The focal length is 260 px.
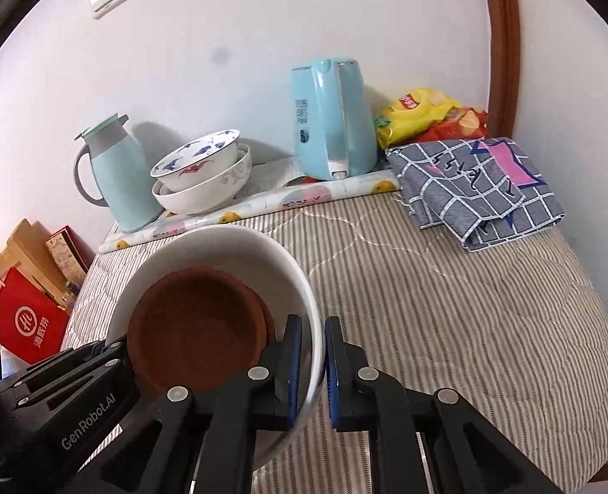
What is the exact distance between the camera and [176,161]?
472mm

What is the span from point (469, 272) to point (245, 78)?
19.95 inches

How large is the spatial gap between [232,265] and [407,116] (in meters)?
0.430

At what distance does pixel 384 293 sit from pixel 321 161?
23.8cm

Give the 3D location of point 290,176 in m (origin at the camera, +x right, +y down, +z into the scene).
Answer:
(-0.025, -0.134, 0.483)

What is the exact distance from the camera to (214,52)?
0.378 m

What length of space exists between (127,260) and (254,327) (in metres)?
0.437

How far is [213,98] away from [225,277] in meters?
0.474

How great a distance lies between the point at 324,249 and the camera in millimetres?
339

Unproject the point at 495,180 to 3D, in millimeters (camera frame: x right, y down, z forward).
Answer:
(295, -107, 313)

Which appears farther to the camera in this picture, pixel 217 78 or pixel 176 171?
pixel 217 78

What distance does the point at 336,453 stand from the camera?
0.173 m

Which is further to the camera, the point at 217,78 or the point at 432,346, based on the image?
the point at 217,78

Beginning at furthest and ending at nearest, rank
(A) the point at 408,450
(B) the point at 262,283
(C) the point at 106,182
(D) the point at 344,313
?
(C) the point at 106,182
(D) the point at 344,313
(B) the point at 262,283
(A) the point at 408,450

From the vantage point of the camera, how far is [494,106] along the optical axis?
1.447 ft

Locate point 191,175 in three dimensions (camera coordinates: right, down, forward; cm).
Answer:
(-17.8, -11.4, 37.4)

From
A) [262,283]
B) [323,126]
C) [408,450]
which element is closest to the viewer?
[408,450]

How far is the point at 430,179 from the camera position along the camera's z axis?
0.992 feet

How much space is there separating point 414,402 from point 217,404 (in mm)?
60

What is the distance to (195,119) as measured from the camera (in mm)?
468

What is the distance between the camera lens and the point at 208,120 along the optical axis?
1.561ft

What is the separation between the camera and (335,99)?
0.293 m
